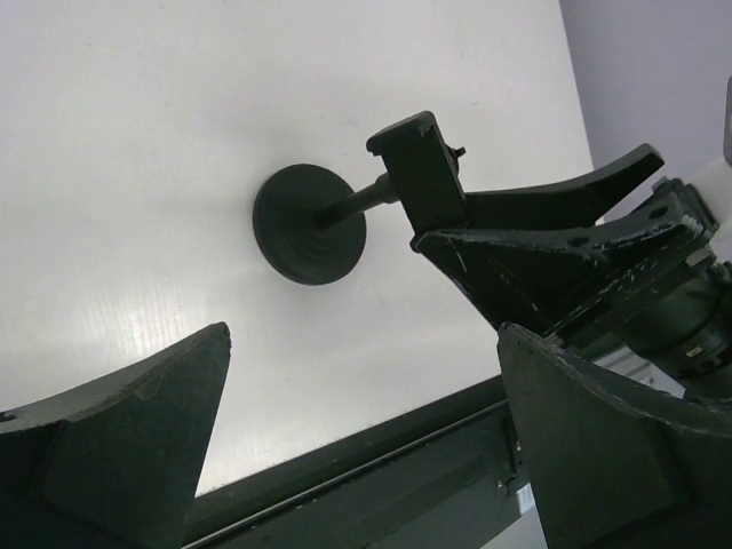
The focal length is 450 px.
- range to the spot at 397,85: 49.9 cm
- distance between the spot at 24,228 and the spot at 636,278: 35.4 cm
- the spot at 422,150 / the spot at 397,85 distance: 30.1 cm
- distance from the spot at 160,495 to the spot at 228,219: 29.4 cm
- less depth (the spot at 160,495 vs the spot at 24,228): the spot at 160,495
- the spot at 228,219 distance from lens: 36.8 cm
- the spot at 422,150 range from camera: 23.8 cm
